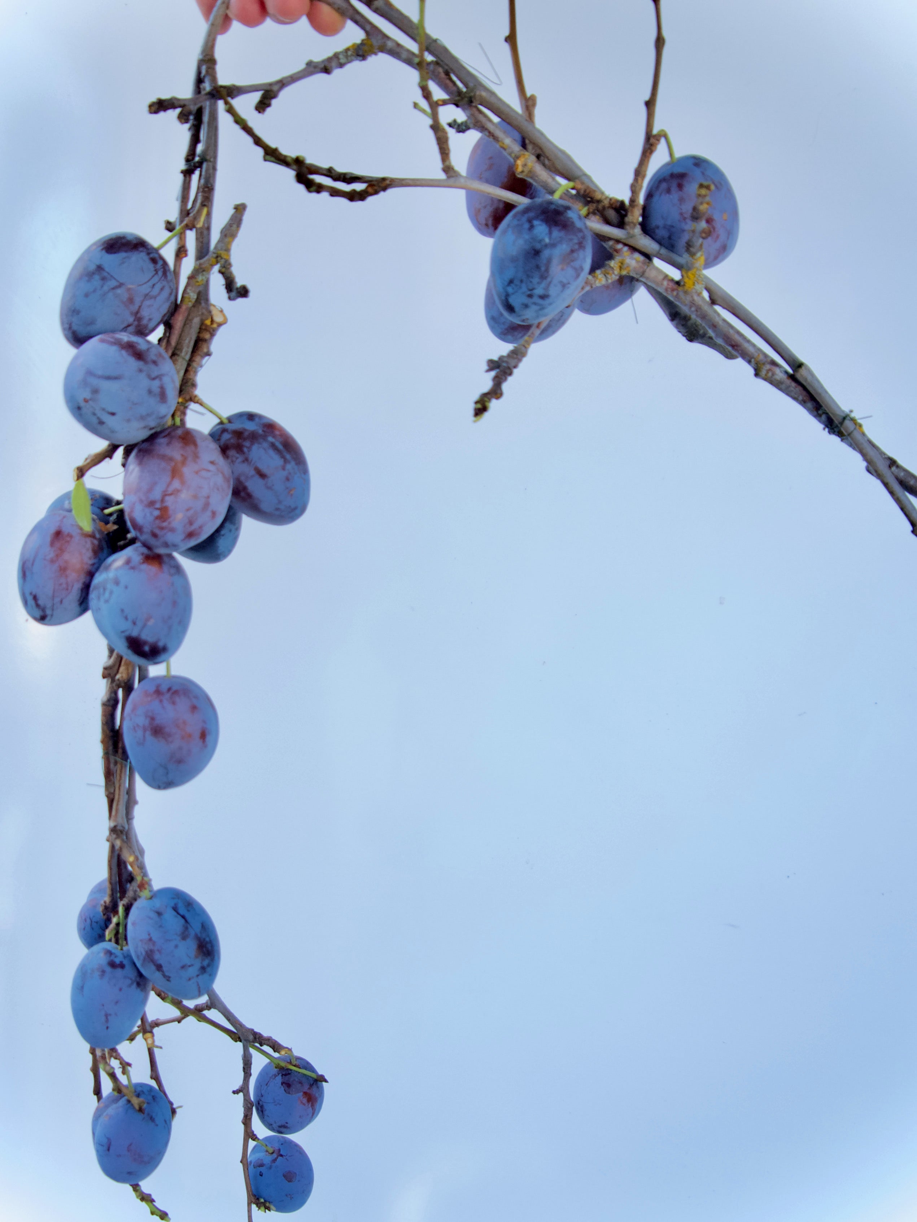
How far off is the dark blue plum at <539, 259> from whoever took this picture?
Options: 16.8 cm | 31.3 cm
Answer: 31.3 cm
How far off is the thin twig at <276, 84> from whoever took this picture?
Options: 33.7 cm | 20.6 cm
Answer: 33.7 cm
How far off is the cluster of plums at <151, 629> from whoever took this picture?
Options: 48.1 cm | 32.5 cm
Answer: 32.5 cm
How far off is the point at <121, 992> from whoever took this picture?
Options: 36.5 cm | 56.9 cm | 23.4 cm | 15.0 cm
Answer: 36.5 cm
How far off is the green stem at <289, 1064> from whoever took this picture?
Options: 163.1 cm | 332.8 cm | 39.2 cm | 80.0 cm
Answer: 39.2 cm
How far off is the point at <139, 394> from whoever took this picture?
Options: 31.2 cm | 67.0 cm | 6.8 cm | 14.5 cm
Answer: 31.2 cm
